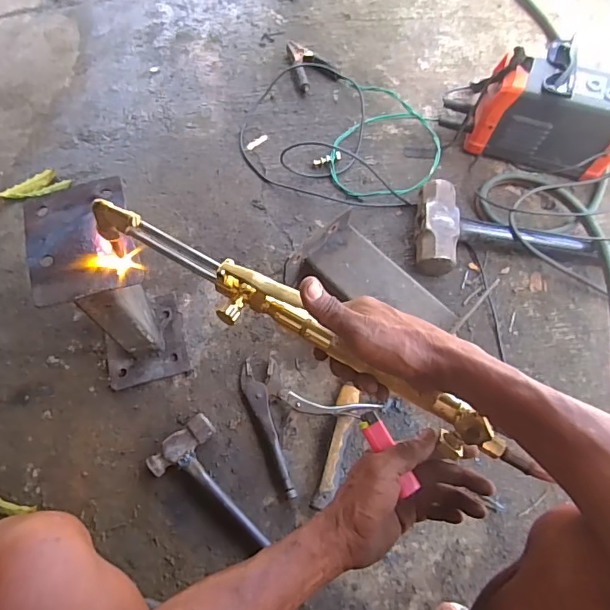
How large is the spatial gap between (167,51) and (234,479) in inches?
35.21

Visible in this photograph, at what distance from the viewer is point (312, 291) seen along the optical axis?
0.379 metres

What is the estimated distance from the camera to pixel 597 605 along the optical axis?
0.305 meters

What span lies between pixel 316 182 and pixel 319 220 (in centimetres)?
9.0

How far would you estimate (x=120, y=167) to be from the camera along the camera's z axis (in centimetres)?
90.0

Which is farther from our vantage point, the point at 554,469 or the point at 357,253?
the point at 357,253

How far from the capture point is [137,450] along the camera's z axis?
2.244 ft

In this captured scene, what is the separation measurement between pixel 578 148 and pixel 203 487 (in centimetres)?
82.5

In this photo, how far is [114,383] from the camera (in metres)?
0.722

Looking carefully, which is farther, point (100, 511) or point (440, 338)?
point (100, 511)

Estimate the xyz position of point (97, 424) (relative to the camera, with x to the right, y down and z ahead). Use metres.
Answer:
(-0.316, 0.180, 0.699)

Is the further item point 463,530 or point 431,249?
point 431,249

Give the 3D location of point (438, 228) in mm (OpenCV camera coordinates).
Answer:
(211, -123, 794)

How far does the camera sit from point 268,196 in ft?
2.895

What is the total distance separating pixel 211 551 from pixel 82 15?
1.137 meters

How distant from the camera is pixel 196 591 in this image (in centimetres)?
34.7

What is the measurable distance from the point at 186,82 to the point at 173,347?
0.586 metres

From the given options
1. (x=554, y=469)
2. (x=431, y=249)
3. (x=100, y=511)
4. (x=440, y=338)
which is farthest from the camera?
(x=431, y=249)

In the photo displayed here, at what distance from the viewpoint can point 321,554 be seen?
0.384 m

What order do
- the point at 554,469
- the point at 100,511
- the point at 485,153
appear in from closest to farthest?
the point at 554,469 → the point at 100,511 → the point at 485,153

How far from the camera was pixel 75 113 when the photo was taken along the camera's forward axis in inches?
37.15

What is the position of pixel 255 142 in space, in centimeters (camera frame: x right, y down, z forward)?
(-10.1, -31.5, 93.2)

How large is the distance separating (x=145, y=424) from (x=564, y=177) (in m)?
0.831
